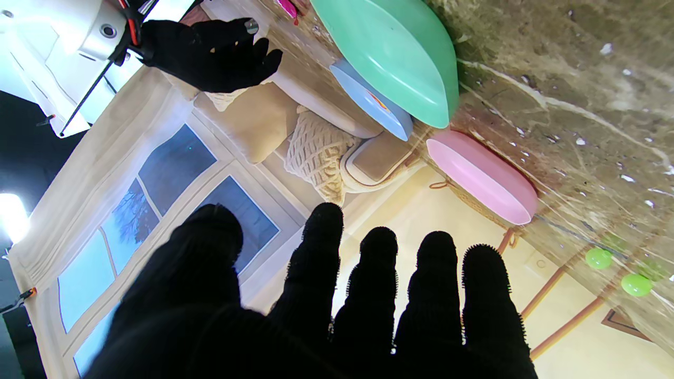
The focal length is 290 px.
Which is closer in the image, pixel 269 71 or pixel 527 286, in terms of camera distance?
pixel 269 71

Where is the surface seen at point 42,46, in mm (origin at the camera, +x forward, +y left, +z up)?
(1641, 1743, 859)

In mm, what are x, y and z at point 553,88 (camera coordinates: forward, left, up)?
(141, -105, 52)

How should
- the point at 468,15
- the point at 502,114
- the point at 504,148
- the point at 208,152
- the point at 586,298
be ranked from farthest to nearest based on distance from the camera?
1. the point at 208,152
2. the point at 586,298
3. the point at 504,148
4. the point at 502,114
5. the point at 468,15

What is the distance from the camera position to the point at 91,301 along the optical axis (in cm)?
75.2

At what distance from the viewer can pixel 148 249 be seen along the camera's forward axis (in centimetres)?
74.1

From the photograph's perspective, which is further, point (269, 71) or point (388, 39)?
point (269, 71)

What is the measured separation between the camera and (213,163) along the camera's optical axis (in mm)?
762

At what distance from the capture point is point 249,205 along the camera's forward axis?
2.279ft

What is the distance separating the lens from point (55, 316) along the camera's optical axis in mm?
775

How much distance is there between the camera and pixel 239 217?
692 millimetres

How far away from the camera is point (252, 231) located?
67.4cm

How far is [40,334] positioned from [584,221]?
1217 millimetres

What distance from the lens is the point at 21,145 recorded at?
2484 millimetres

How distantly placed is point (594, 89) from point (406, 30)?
90 millimetres

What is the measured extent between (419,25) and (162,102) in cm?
96.2

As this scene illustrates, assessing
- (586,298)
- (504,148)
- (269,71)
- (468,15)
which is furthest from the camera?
(586,298)

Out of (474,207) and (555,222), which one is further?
(474,207)

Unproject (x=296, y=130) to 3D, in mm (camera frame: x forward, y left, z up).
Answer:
(744, 115, 163)

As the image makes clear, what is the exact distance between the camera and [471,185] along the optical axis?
0.364 metres

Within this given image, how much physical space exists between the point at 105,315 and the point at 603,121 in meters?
0.996

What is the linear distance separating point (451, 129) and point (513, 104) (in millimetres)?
122

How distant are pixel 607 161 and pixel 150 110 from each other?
1066 millimetres
